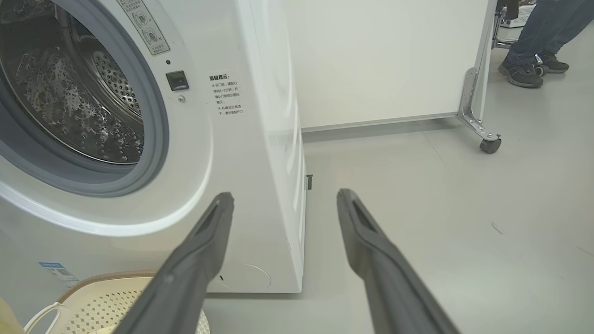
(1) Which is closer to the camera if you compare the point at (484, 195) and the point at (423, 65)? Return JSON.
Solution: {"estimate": "point at (484, 195)"}
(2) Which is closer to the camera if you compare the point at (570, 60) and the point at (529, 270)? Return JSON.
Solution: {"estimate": "point at (529, 270)"}
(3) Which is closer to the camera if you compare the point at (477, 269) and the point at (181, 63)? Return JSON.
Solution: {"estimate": "point at (181, 63)"}
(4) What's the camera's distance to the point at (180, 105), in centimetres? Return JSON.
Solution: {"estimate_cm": 31.6}
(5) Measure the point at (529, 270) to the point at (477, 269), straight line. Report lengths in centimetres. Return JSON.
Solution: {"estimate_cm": 9.5}
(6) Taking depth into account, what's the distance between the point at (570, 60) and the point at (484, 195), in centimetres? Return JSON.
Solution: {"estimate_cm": 127.4}
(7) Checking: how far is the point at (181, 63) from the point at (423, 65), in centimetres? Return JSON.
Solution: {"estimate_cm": 81.0}
